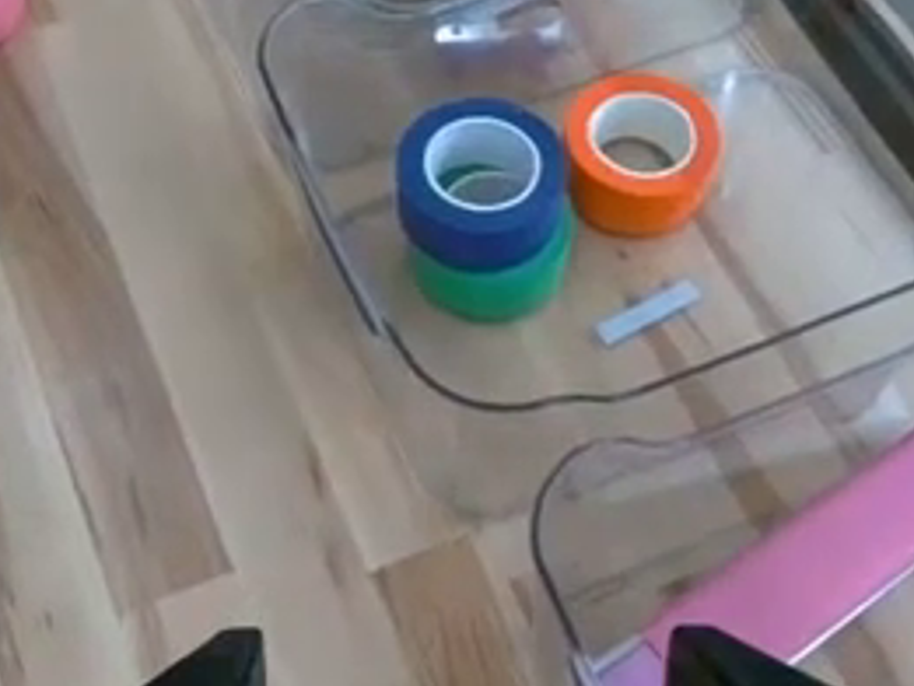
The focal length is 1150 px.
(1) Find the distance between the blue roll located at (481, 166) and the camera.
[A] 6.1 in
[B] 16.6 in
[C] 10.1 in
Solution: B
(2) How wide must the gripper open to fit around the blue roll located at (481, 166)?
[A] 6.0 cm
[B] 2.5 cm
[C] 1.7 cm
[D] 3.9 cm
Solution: A
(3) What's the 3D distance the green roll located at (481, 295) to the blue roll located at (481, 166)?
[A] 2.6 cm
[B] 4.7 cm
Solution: B
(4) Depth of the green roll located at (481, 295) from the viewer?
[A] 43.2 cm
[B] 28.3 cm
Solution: A
